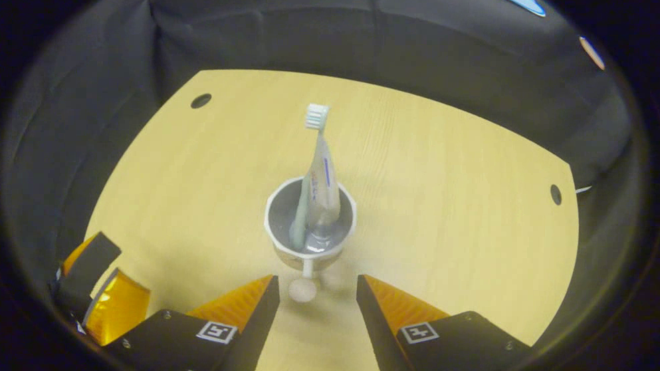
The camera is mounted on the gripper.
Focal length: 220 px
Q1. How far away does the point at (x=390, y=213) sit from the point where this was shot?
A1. Around 280 mm.

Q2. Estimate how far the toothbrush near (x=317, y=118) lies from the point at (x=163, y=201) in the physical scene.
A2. Around 318 mm.

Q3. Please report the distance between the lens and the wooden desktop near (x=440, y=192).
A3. Around 291 mm.

